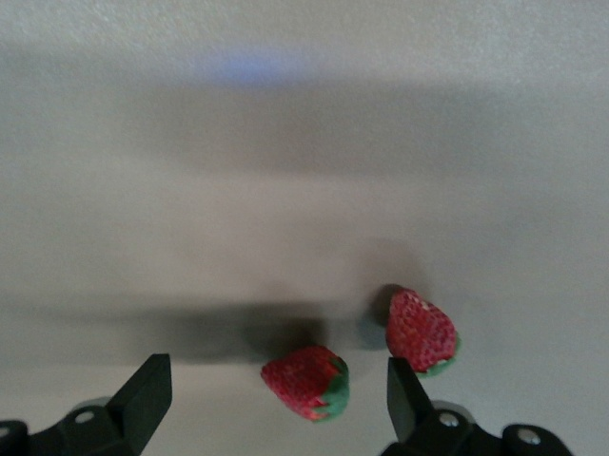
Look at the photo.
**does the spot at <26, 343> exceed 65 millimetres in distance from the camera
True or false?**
True.

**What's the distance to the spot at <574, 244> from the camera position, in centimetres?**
16.4 centimetres.

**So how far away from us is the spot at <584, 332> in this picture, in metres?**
0.186 metres.

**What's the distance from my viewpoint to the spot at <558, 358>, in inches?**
7.6 inches.

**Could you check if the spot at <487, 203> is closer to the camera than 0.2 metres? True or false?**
True.

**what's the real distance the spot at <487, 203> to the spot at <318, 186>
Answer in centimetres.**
7.1 centimetres.

